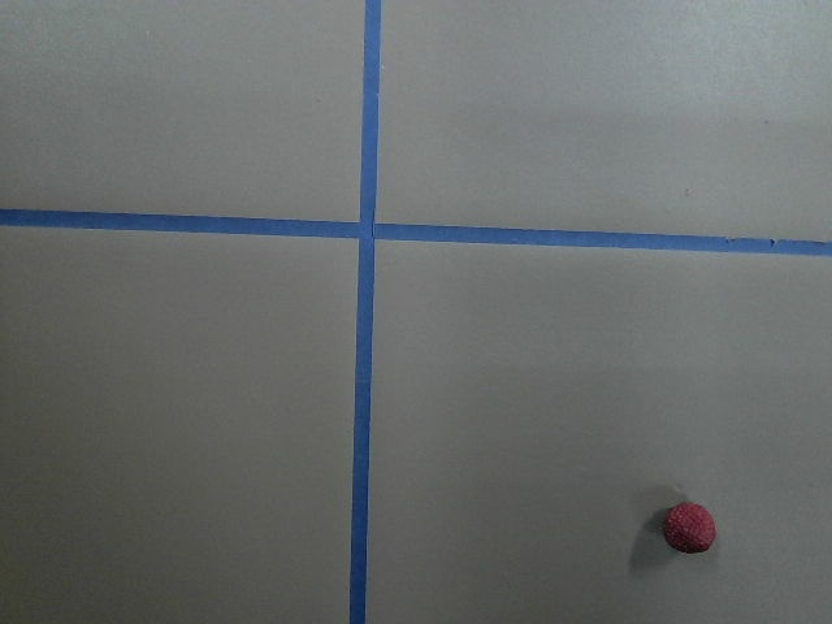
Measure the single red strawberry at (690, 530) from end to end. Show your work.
Real size ~ 3.0 cm
Opposite edges: (690, 502), (690, 553)
Apparent size = 553 - 502 = 51 px
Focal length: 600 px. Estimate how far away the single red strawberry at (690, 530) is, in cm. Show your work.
Depth = focal length * real size / apparent size = 600 * 3.0 / 51 = 35.3 cm
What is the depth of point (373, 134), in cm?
37.2
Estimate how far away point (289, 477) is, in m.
0.369
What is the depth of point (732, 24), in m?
0.391
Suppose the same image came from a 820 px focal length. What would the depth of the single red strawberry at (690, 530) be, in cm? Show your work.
Depth = focal length * real size / apparent size = 820 * 3.0 / 51 = 48.2 cm
